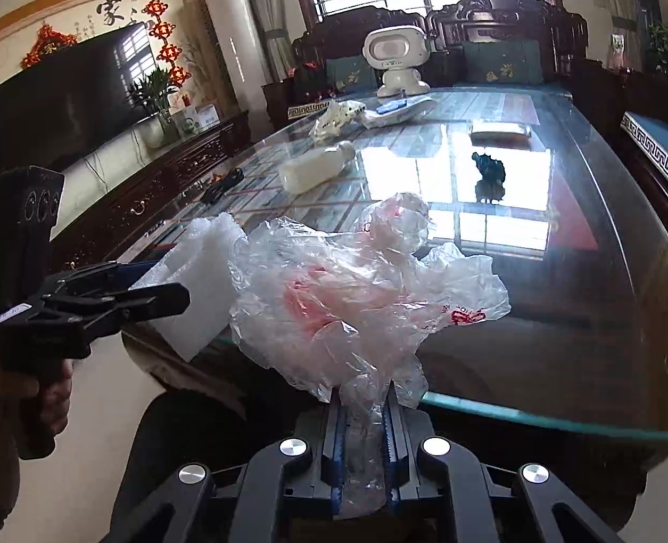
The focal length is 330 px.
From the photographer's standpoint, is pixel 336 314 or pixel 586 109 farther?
pixel 586 109

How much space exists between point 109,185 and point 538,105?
2.46 m

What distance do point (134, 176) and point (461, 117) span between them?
162.7 cm

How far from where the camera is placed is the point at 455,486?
0.181ft

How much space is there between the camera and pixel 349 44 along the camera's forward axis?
2.10 m

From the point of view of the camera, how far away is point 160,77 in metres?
1.86

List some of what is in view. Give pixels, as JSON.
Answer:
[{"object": "crumpled clear plastic bag", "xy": [354, 296]}]

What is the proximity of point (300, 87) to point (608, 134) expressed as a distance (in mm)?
1974

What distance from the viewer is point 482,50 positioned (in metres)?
1.63

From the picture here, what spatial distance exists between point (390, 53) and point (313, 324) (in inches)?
51.18

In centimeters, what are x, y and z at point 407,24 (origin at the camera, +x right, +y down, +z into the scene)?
(48.8, -182.1, 184.3)

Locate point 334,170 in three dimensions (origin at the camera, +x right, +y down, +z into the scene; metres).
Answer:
(-0.001, -0.169, 0.529)

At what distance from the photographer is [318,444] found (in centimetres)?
8.0

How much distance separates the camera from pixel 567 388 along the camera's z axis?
168mm

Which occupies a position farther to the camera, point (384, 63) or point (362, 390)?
point (384, 63)

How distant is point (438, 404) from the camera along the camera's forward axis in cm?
19.2

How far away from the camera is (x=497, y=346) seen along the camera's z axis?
0.21 metres

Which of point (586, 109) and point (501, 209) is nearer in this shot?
point (501, 209)
